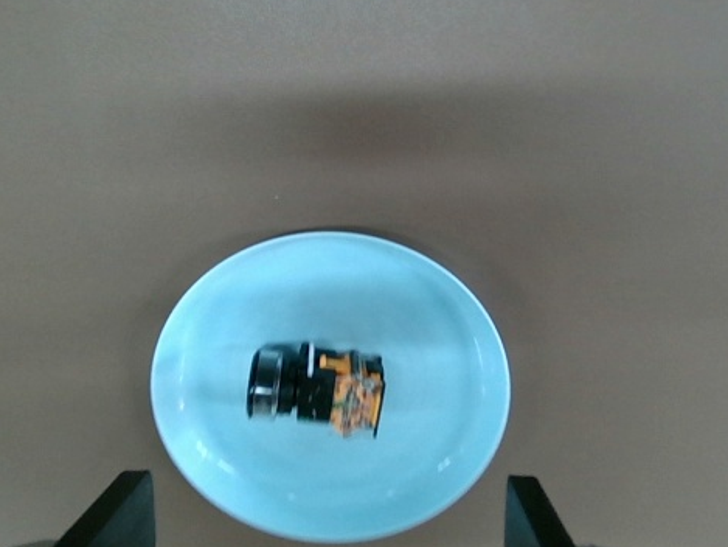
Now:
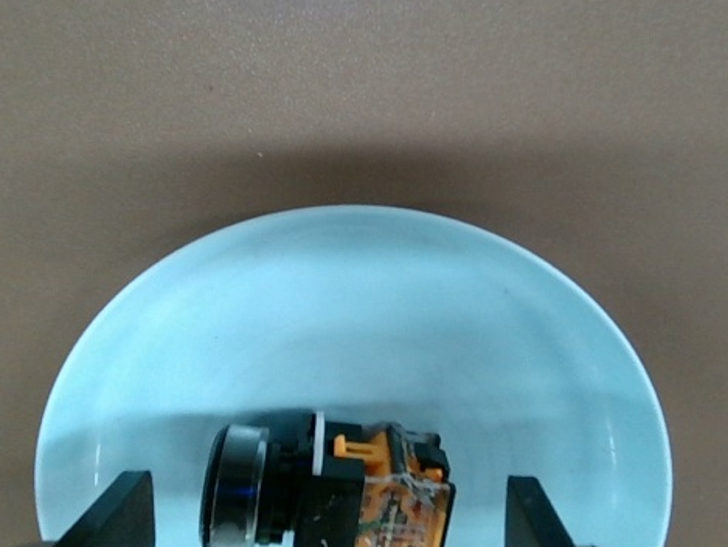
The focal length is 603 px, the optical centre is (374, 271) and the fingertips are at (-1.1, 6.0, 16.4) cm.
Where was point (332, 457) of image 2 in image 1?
[318, 368]
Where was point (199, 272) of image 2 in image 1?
[242, 265]
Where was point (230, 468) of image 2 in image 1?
[262, 373]
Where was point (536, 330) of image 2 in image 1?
[440, 302]
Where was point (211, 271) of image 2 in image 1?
[249, 264]
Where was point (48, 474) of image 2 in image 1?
[157, 378]
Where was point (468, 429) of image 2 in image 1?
[397, 352]
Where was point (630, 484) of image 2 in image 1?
[490, 383]
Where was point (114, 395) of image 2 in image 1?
[192, 332]
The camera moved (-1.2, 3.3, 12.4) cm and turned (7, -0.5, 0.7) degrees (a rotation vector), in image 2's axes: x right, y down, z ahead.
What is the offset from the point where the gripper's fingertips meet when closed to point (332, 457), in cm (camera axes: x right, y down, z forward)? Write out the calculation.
Match in image 1: (318, 368)
Lens distortion: small, but the shift is too small to rely on once the turn is undone
Depth by eye ≈ 16.3 cm
Right of the camera = (x - centre x) * depth / focal length = (332 - 374) * 16.3 / 603 = -1.1 cm
Down from the camera = (y - centre y) * depth / focal length = (457 - 271) * 16.3 / 603 = 5.0 cm
Offset = (right, down, depth) - fingertips = (-1.1, 5.0, 16.3) - (-1.1, 6.0, 16.4) = (0.0, -1.0, -0.1) cm
Between the fingers? yes
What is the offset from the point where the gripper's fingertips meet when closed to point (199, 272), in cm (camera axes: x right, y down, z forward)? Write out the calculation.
Match in image 1: (242, 265)
Lens distortion: small
Without the rotation = (242, 265) rotated by (-7, 0.5, -0.7) degrees = (247, 340)
Parallax in y = 340 - 272 = 68 px
Pixels from centre = 340 - 271 = 69 px
Depth = (focal length * move down - pixels from centre * move ahead) / parallax = (603 * 3.3 - 69 * 12.4) / 68 = (1989.9 - 855.6) / 68 = 1134.3 / 68 = 16.7 cm
Right of the camera = (x - centre x) * depth / focal length = (199 - 374) * 16.7 / 603 = -4.8 cm
Down from the camera = (y - centre y) * depth / focal length = (272 - 271) * 16.7 / 603 = 0.0 cm
Offset = (right, down, depth) - fingertips = (-4.8, 0.0, 16.7) - (-1.1, 6.0, 16.4) = (-3.7, -6.0, 0.3) cm
Between the fingers? no
